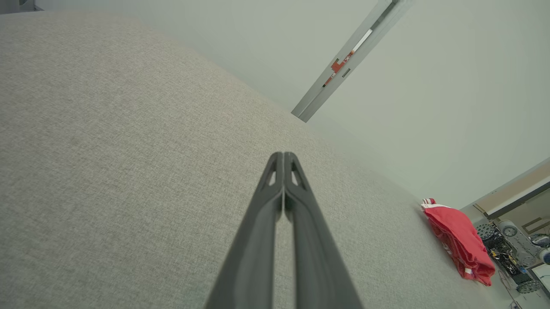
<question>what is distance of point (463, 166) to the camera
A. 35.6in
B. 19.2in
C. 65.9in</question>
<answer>A.</answer>
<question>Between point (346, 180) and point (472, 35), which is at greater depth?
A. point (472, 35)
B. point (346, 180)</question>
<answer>A.</answer>
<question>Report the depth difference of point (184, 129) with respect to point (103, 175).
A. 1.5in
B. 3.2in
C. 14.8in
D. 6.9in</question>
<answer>B.</answer>
